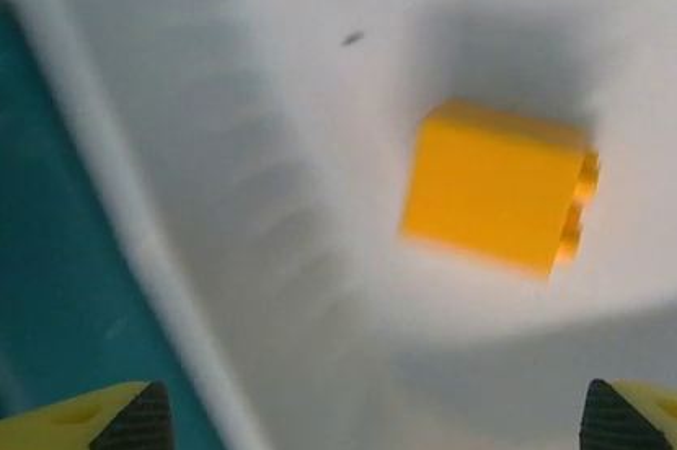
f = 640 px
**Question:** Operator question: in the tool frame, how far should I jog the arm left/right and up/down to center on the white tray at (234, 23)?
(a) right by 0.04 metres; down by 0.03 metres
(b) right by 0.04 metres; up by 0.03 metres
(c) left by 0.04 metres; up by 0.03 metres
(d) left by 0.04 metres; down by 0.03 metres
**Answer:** (c) left by 0.04 metres; up by 0.03 metres

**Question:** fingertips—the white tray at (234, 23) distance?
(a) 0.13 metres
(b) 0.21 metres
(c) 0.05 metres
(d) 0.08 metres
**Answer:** (a) 0.13 metres

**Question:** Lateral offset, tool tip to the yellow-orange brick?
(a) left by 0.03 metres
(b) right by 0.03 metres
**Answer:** (b) right by 0.03 metres

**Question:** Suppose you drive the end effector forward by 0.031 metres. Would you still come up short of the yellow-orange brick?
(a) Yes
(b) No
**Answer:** (a) Yes

